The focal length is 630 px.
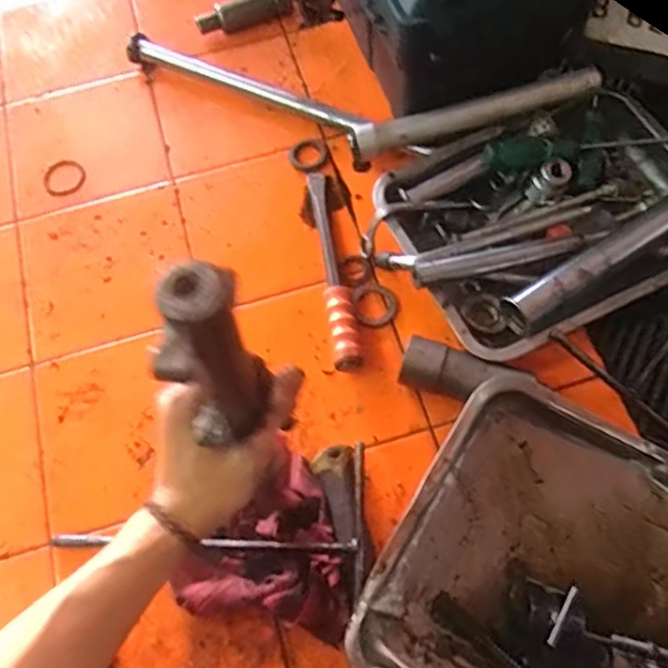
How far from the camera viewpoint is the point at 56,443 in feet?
2.196

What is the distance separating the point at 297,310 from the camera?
718mm

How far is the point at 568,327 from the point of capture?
64.4 cm

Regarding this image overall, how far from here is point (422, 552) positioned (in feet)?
1.884

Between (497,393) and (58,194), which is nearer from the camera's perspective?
(497,393)

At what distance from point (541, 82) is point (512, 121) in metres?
0.053

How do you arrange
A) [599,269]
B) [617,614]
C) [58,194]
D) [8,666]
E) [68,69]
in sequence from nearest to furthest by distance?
[8,666]
[617,614]
[599,269]
[58,194]
[68,69]

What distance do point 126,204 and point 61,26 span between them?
366 millimetres

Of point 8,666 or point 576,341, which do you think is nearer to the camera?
point 8,666

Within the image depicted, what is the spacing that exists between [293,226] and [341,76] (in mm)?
263

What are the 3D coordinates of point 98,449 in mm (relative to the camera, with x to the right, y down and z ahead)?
(-248, 122, 663)

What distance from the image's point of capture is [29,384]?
70.0cm

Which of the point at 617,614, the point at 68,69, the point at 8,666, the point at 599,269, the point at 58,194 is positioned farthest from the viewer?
the point at 68,69

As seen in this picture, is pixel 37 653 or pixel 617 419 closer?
pixel 37 653

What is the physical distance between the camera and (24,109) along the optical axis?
2.865 feet

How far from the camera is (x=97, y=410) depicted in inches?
26.95

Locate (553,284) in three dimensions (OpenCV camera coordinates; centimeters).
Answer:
(22.1, -5.0, 63.5)

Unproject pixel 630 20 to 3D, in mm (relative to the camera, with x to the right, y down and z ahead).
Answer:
(372, -393, 787)

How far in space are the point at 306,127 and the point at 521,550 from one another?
573 millimetres

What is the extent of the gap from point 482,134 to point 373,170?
0.453 ft

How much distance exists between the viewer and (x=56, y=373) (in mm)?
709

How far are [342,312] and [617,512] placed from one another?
13.15 inches

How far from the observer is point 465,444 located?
0.571 metres
